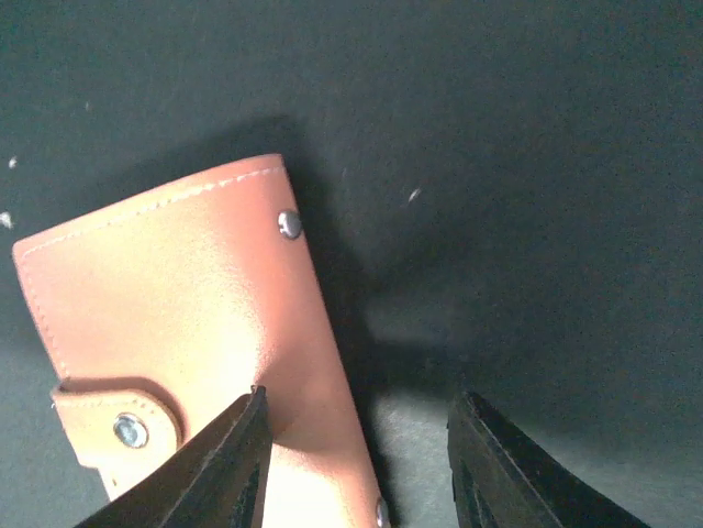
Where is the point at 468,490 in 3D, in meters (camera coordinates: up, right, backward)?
(-0.043, 0.023, -0.082)

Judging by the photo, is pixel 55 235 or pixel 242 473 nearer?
pixel 242 473

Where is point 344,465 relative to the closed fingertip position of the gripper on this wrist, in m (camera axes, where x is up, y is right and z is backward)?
(-0.013, -0.003, -0.004)

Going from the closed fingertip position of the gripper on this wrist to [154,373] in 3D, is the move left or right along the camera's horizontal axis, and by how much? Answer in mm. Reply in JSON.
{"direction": "left", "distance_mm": 49}

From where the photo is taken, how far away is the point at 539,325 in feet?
0.315

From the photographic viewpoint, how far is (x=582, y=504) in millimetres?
52

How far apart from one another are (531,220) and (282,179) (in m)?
0.055

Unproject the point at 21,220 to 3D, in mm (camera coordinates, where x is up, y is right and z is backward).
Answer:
(13, -98, -127)

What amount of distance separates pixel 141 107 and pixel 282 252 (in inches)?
2.28

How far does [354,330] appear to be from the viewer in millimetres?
107

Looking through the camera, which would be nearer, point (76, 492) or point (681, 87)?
point (681, 87)

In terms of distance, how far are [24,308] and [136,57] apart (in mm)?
86

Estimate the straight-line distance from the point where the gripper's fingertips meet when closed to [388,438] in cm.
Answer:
2.1

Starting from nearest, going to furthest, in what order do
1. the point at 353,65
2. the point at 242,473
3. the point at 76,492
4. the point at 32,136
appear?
the point at 242,473, the point at 353,65, the point at 32,136, the point at 76,492

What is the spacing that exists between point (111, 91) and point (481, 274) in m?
0.105

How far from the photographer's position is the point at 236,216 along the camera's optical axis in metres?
0.089

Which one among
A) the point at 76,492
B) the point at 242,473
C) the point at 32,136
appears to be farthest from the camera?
the point at 76,492

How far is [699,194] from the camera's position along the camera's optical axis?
0.084 m

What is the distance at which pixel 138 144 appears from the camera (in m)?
0.113

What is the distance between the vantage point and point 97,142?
0.380ft

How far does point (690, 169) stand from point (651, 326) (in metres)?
0.032

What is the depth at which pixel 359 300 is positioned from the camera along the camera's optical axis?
10.6 cm

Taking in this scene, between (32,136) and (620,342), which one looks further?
(32,136)

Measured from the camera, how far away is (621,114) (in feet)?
0.278

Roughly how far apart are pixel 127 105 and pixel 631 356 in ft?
0.445

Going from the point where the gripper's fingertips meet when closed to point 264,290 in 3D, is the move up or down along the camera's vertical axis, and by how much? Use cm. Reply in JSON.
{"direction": "up", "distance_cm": 2.8}

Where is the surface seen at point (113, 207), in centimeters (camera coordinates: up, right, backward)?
(1.3, -5.3, -9.7)
